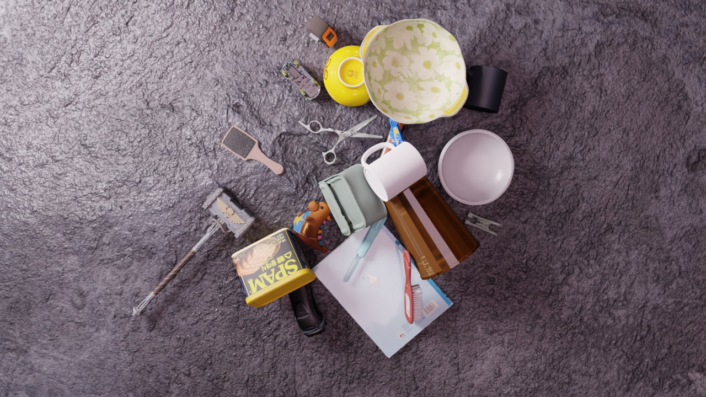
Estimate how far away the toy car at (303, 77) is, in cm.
100.1
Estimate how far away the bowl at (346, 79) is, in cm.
98.1
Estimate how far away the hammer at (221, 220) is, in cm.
102.6
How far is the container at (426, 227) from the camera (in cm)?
98.8
